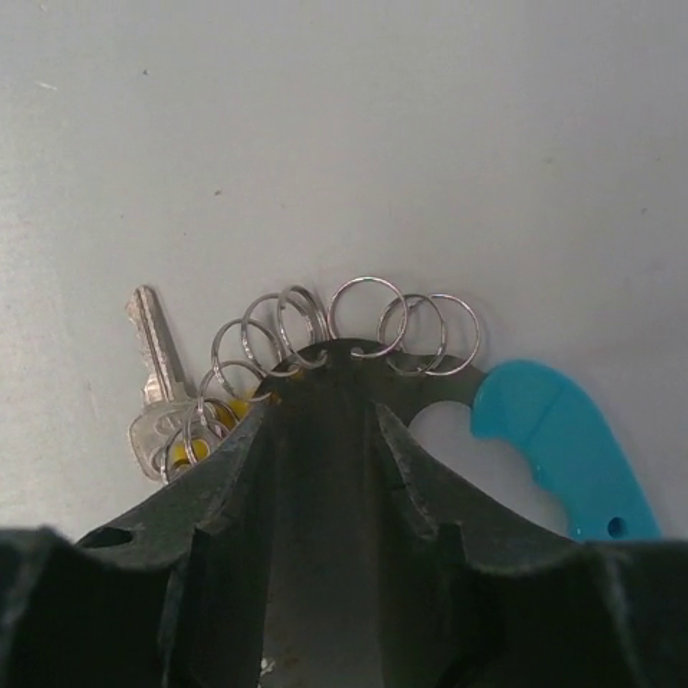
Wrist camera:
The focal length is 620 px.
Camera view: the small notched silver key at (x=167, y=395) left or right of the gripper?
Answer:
Left
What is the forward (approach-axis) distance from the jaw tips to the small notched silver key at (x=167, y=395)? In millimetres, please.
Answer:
Around 16 millimetres
